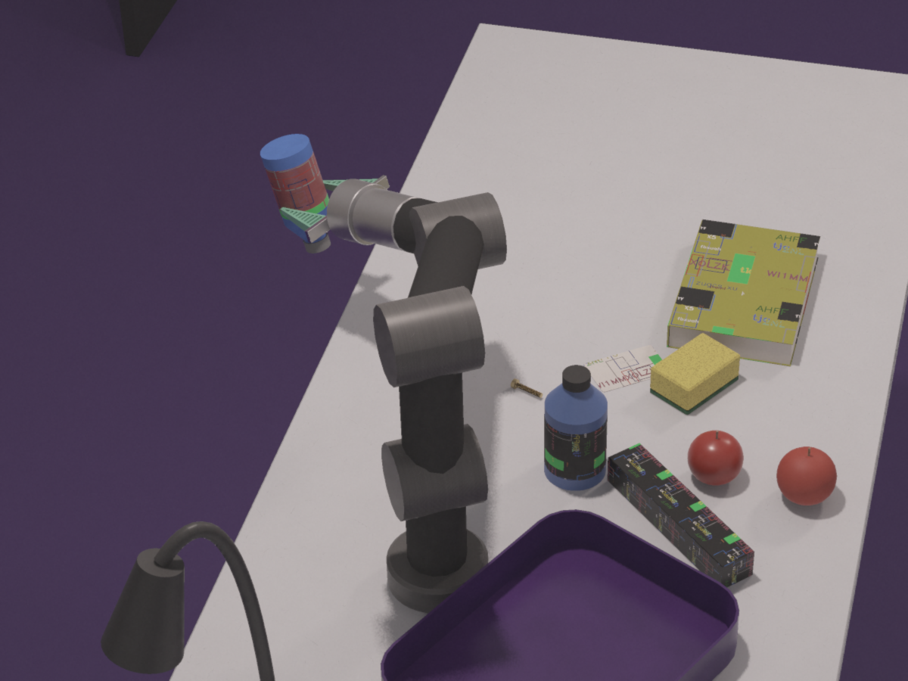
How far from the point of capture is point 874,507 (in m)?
3.829

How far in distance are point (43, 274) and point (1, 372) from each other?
0.287m

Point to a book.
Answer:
[745,290]

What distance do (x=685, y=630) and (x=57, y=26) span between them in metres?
3.081

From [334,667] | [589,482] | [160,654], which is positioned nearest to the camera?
[160,654]

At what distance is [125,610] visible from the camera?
1.951m

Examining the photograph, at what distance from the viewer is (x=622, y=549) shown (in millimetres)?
2389

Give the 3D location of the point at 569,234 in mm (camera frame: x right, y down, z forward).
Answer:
(141, -130, 2844)

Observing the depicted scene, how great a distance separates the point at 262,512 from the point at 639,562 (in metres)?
0.405

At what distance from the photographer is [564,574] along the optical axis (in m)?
2.390

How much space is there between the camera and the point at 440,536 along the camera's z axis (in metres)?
2.312

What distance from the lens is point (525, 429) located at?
2.569 metres

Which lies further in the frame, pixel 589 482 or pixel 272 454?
pixel 272 454

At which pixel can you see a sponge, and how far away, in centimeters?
(694, 374), 257.8 centimeters

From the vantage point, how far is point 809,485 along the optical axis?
2.428m

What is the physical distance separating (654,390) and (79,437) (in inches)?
65.00

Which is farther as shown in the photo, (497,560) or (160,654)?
(497,560)

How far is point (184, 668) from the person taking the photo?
2.304 metres

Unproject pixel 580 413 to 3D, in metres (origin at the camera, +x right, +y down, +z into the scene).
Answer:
(0.132, 0.076, 2.431)
